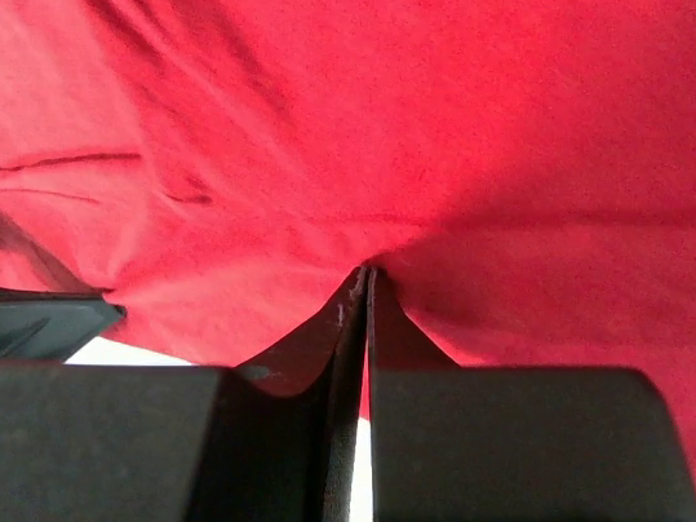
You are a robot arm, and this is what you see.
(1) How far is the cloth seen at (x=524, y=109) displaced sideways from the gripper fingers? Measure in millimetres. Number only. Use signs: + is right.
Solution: +32
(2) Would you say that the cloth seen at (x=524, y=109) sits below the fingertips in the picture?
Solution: no
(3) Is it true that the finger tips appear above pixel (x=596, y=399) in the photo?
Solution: yes
